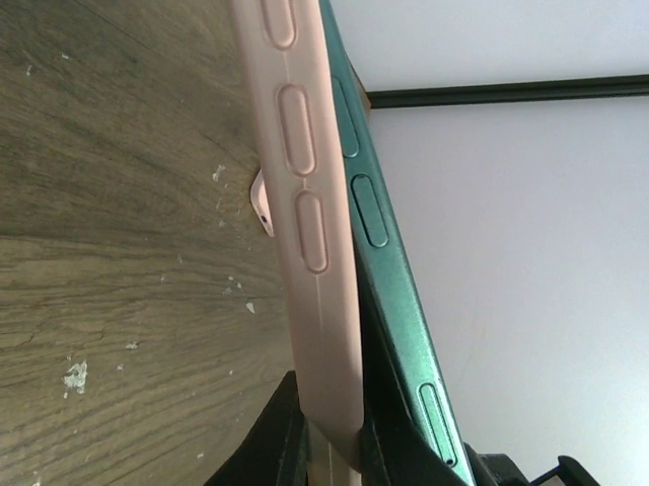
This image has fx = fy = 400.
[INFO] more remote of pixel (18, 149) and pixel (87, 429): Pixel (87, 429)
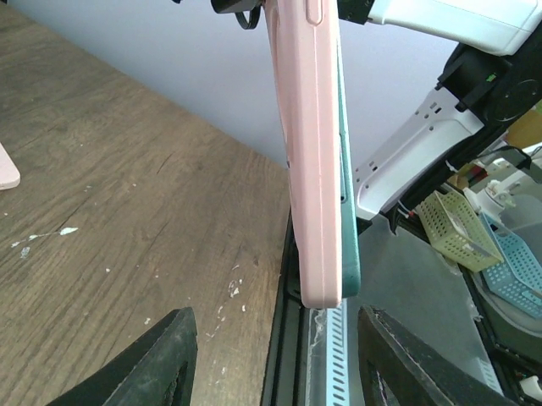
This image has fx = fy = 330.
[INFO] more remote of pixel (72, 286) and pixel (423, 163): Pixel (423, 163)
